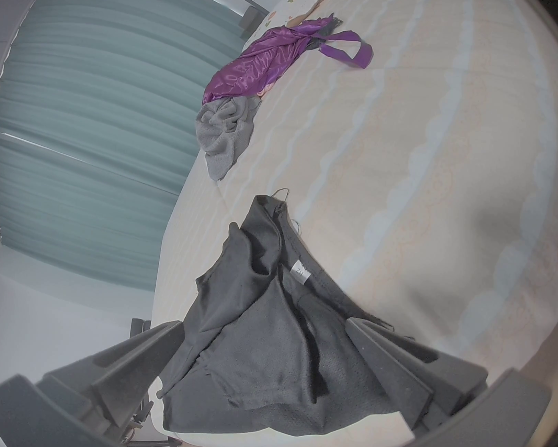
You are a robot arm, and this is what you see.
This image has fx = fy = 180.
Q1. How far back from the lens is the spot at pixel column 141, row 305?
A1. 185 centimetres

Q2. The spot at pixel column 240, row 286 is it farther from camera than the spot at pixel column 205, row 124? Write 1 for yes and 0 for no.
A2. 0

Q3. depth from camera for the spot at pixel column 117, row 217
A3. 141 centimetres

